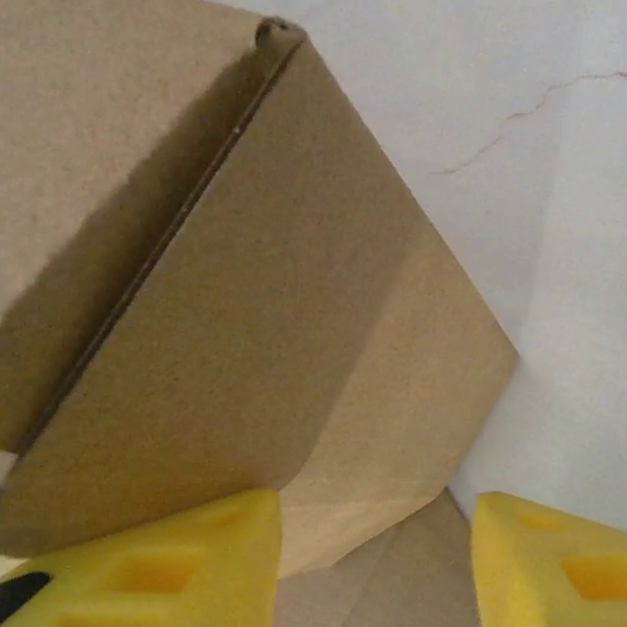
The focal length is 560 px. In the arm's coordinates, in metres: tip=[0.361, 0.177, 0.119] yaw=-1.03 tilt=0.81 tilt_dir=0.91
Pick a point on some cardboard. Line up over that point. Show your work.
Cardboard: at (196, 299)
Where the gripper would land: (485, 496)
Error right in the image ≈ -0.006 m
Error up in the image ≈ 0.027 m
Image right, in the arm's axes = (cos(yaw), sin(yaw)) = (cos(-1.03), sin(-1.03)) = (0.515, -0.857)
Image up, in the arm's axes = (-sin(yaw), cos(yaw)) = (0.857, 0.515)
Move = error right * image right + error up * image up = -0.006 * (0.515, -0.857) + 0.027 * (0.857, 0.515) = (0.020, 0.019) m
New position = tip + move = (0.361, 0.177) + (0.020, 0.019) = (0.381, 0.196) m
Distance to move = sqrt(0.020^2 + 0.019^2) = 0.028 m
Lined up before the move (within 0.02 m)? 0.028 >= 0.02, so no
